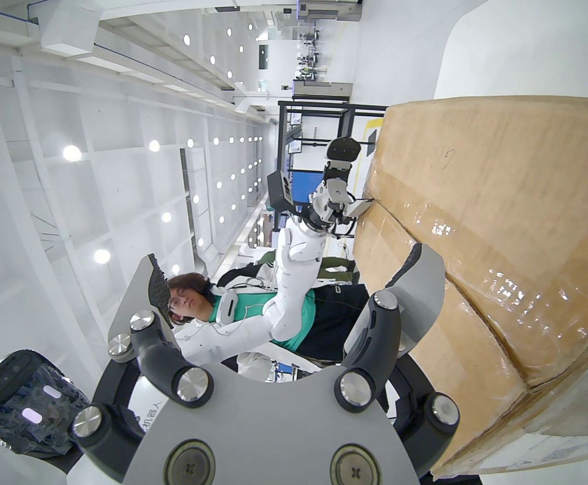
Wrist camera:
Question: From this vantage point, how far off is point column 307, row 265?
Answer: approx. 53.4 cm

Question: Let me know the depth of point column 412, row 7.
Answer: approx. 170.2 cm

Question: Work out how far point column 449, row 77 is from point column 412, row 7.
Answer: approx. 231.9 cm

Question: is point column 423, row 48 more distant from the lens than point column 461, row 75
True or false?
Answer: true

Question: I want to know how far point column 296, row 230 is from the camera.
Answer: approx. 47.7 cm

